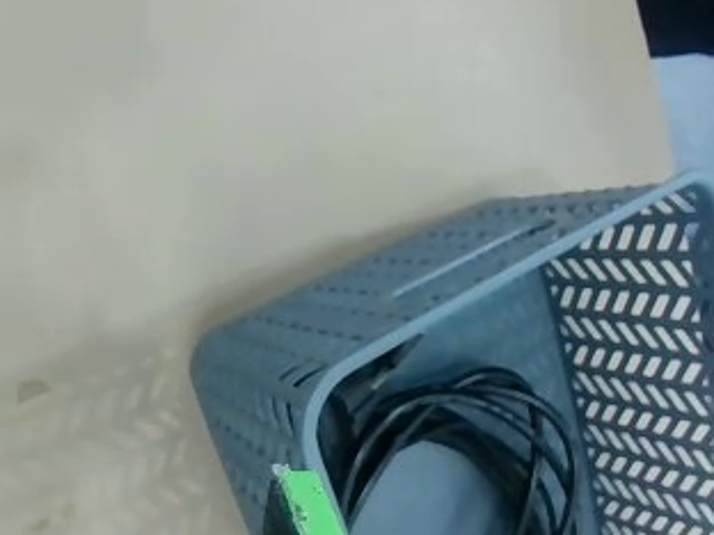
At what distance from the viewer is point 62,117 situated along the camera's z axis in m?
0.329

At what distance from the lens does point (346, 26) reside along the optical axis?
341 mm

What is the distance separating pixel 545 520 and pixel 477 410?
0.263ft

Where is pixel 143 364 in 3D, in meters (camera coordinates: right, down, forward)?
(-0.088, 0.040, 0.334)

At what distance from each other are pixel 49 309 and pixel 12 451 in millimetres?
63

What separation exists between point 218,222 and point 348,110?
0.071 metres

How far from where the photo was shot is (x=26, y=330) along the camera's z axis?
32.8cm

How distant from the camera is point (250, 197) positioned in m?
0.338

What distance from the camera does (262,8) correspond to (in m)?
0.338

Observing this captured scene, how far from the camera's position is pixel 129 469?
1.094ft

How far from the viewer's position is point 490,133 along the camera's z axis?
0.348 m

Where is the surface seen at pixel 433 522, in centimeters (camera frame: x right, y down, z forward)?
(3.7, 11.8, 37.6)

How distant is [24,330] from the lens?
328 mm

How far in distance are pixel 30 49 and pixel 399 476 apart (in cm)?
24.7

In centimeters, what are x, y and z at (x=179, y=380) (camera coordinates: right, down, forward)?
(-7.2, 4.7, 33.5)

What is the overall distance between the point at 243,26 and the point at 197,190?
0.072 meters

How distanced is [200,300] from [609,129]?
0.629 ft

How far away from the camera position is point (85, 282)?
0.331 meters
